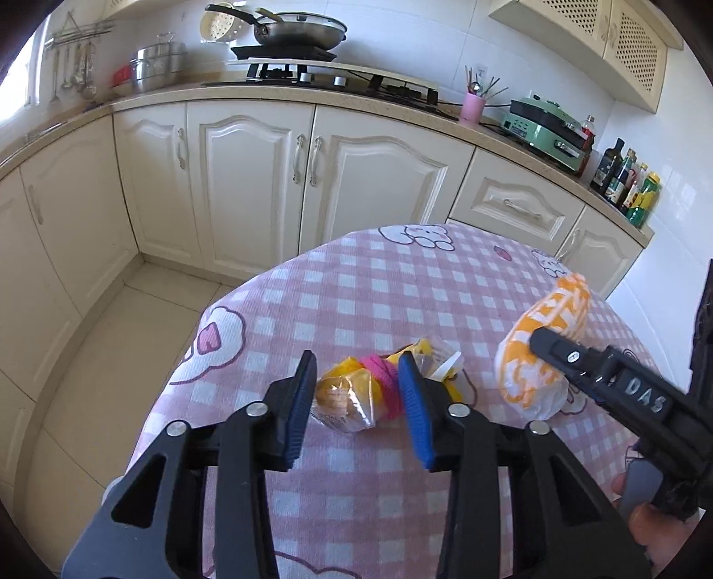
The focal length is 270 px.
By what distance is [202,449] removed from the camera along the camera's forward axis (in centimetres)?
6.2

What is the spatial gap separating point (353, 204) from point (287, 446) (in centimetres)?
73.7

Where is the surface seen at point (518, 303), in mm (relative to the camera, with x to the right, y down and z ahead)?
(150, 12, 225)

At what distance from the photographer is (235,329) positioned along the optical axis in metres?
0.152

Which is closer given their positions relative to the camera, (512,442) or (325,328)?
(512,442)

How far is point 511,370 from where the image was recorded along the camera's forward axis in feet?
0.484

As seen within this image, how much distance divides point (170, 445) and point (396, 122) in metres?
0.697

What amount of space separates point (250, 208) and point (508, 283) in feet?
2.554

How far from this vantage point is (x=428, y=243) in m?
0.258

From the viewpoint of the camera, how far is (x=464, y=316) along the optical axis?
199 mm

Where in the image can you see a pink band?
(390, 387)

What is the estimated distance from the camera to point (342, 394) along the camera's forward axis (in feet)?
0.361

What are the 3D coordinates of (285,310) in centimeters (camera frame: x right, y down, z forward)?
(-4.5, 1.3, 17.1)

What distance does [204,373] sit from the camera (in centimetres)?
12.9

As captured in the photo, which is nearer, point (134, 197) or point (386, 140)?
point (386, 140)

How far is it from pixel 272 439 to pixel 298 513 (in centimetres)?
6.1

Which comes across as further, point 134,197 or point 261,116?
point 134,197

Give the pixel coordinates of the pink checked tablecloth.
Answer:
(356,290)

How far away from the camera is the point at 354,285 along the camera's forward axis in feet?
0.654
